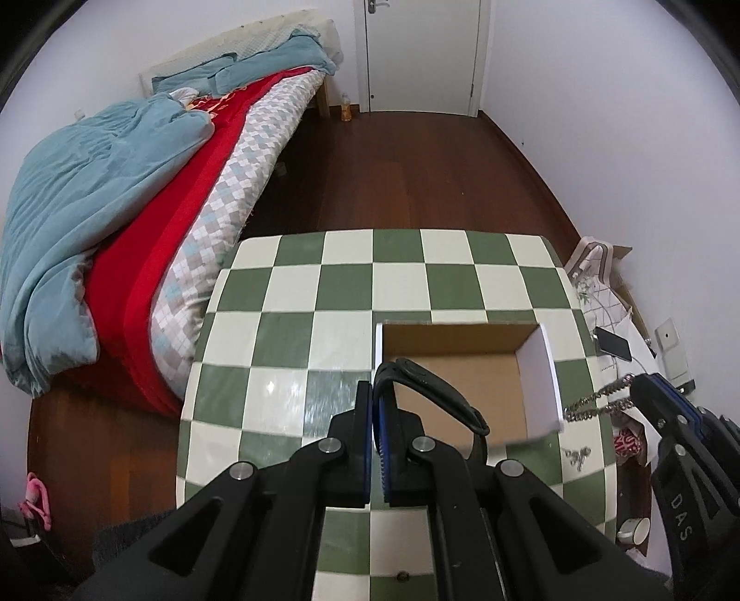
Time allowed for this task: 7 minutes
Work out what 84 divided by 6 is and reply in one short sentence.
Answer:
84 divided by 6 is 14.
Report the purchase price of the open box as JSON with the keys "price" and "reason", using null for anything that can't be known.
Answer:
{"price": null, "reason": "The photo doesn't show what the box cost."}
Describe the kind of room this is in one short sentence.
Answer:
It looks like a bedroom.
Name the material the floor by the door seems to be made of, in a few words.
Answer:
Dark reddish-brown wood
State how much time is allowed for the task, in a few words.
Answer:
7 minutes
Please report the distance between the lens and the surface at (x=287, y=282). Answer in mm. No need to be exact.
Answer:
Estimated at 389 millimeters.
